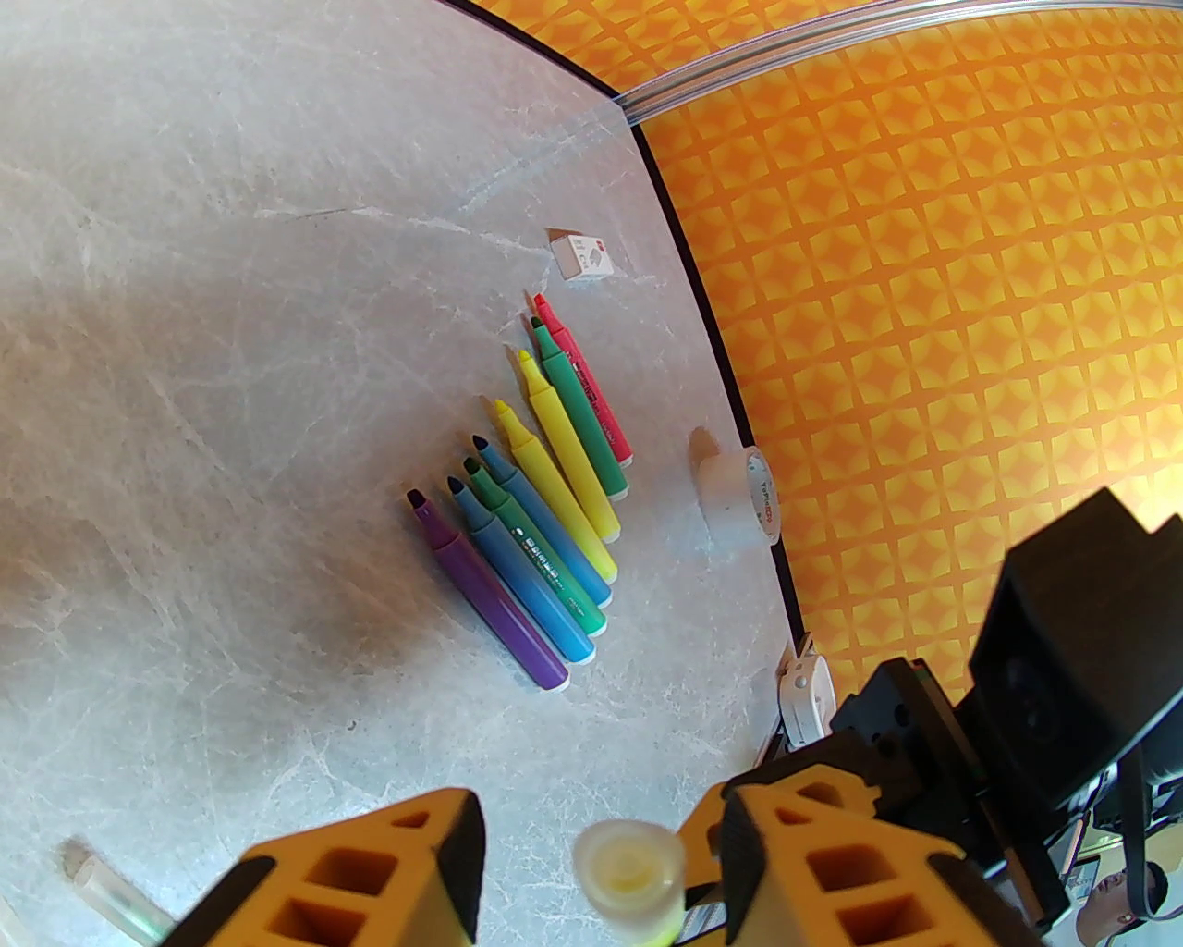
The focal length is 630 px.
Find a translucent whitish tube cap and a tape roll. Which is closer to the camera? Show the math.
Translucent whitish tube cap: pixel (651, 903), depth ≈ 11.2 cm
Tape roll: pixel (737, 491), depth ≈ 51.1 cm
Depths: 11.2 < 51.1
Answer: translucent whitish tube cap
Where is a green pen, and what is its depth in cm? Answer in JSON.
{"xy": [491, 495], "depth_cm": 28.3}
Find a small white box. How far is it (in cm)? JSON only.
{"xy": [580, 254], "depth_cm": 40.9}
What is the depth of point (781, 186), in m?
0.648
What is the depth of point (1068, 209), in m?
0.483
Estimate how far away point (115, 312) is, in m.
0.150
